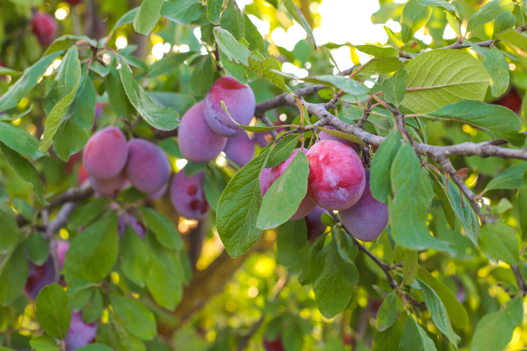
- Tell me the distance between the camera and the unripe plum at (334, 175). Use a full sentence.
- Looking through the camera, the unripe plum at (334, 175) is about 308 mm away.
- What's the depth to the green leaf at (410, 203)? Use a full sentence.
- Along the camera's viewing axis, the green leaf at (410, 203) is 268 mm out.
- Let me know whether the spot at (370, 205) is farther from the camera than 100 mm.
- yep
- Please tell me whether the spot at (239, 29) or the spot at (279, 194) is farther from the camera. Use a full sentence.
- Seen from the camera, of the spot at (239, 29) and the spot at (279, 194) the further one is the spot at (239, 29).
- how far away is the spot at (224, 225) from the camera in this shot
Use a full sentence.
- The spot at (224, 225) has a depth from the camera of 338 mm.
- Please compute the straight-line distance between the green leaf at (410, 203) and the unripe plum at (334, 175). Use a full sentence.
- Measured point to point, the green leaf at (410, 203) and the unripe plum at (334, 175) are 58 mm apart.
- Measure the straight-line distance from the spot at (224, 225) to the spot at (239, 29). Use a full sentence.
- The real-world distance between the spot at (224, 225) and the spot at (239, 29) is approximately 193 mm.
